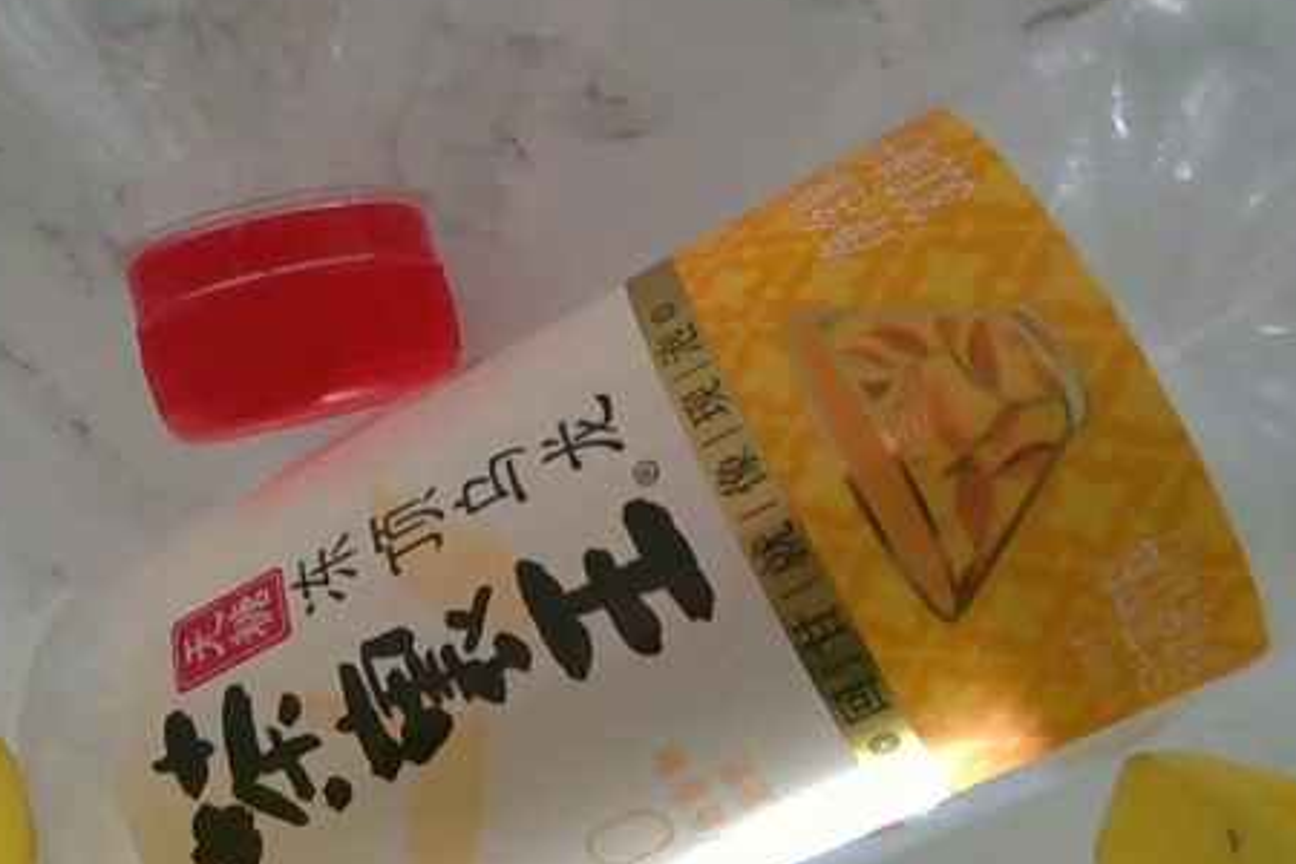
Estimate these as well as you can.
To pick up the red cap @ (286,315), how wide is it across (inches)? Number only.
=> 0.8
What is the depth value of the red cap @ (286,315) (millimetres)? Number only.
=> 106
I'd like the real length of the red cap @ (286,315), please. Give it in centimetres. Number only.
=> 3.1
